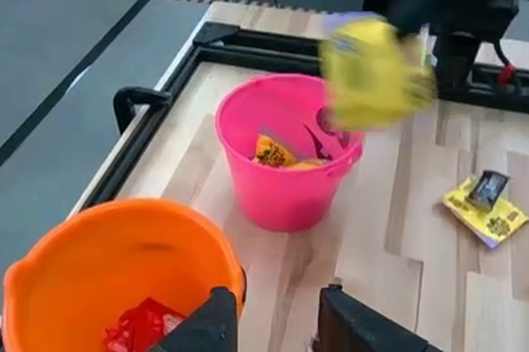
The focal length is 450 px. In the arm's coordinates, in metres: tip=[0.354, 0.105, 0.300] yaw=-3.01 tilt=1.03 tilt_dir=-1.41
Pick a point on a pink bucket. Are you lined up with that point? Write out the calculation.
Pink bucket: pixel (274, 152)
Going straight down, the gripper lands: below the picture
Offset right in the picture ≈ 0.019 m
Offset up in the picture ≈ 0.322 m
Picture right, in the arm's axes = (cos(yaw), sin(yaw)) = (cos(-3.01), sin(-3.01)) = (-0.991, -0.131)
Picture up, in the arm's axes = (-sin(yaw), cos(yaw)) = (0.131, -0.991)
Move = offset right × picture right + offset up × picture up = 0.019 × (-0.991, -0.131) + 0.322 × (0.131, -0.991) = (0.023, -0.322) m
Goal = tip + move = (0.354, 0.105) + (0.023, -0.322) = (0.377, -0.217) m
Length of the move = √(0.023² + (-0.322)²) = 0.323 m
Lined up (within 0.02 m)? 0.323 ≥ 0.02, so no
